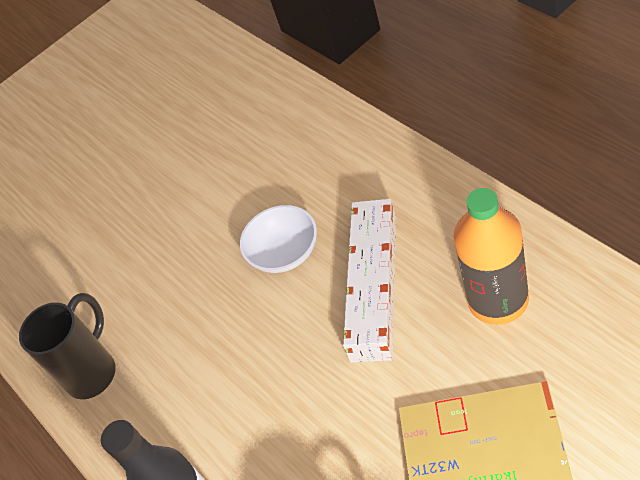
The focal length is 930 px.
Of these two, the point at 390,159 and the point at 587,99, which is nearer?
the point at 390,159

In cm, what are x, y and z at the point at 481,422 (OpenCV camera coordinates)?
(16.5, 18.6, 94.8)

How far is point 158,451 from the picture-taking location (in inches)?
32.83

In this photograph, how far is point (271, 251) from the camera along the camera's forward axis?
3.793 ft

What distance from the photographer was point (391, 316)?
41.24 inches

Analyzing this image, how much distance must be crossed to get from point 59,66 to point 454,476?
3.068 feet

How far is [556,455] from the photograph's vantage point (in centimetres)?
91.0

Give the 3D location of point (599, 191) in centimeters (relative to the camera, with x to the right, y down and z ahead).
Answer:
(55.5, -9.6, 184.5)

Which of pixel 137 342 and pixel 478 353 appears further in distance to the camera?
pixel 137 342

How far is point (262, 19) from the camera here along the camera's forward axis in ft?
7.89

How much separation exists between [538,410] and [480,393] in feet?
0.20

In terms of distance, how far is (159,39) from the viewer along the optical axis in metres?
1.46

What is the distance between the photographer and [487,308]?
1.00m

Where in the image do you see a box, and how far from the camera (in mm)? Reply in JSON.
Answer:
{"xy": [370, 282], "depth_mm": 1050}

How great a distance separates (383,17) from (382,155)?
3.858 feet

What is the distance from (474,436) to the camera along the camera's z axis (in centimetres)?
94.1

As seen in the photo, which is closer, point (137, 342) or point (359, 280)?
point (359, 280)

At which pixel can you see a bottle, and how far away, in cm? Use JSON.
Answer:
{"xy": [491, 259], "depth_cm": 92.5}

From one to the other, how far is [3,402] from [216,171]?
0.91 meters
